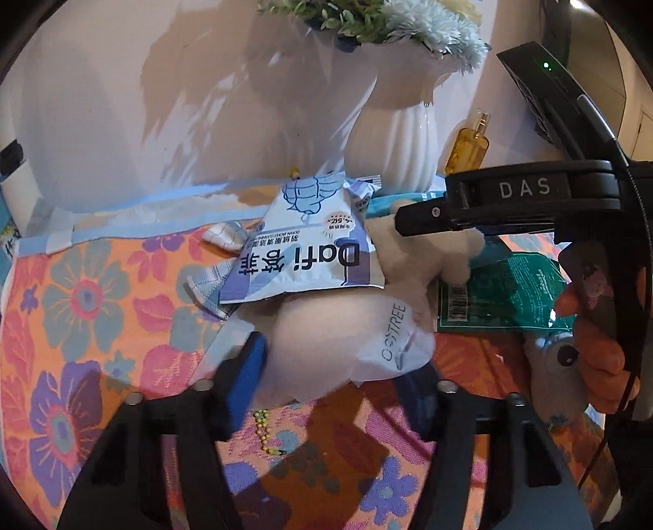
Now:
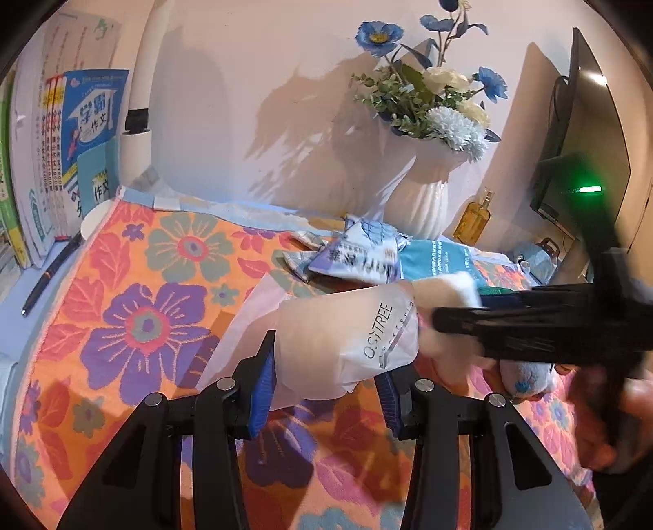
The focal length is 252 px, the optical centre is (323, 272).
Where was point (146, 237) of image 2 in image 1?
[40, 303]
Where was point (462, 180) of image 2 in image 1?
[447, 102]
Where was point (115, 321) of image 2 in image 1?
[39, 428]
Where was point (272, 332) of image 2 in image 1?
moved
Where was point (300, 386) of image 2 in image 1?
moved
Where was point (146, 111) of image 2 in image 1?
[15, 143]
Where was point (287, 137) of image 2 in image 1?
[186, 95]
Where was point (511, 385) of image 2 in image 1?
[547, 416]
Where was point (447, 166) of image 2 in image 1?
[429, 79]
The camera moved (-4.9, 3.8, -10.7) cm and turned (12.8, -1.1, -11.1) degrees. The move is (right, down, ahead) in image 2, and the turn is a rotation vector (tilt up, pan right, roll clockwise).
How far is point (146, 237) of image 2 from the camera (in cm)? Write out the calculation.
In image 1: (40, 303)
Lens distortion: too large to triangulate
Estimated depth ≈ 20.9 cm
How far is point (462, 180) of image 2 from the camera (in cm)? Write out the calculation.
In image 1: (447, 102)
Lens distortion: too large to triangulate
Estimated depth ≈ 42.7 cm
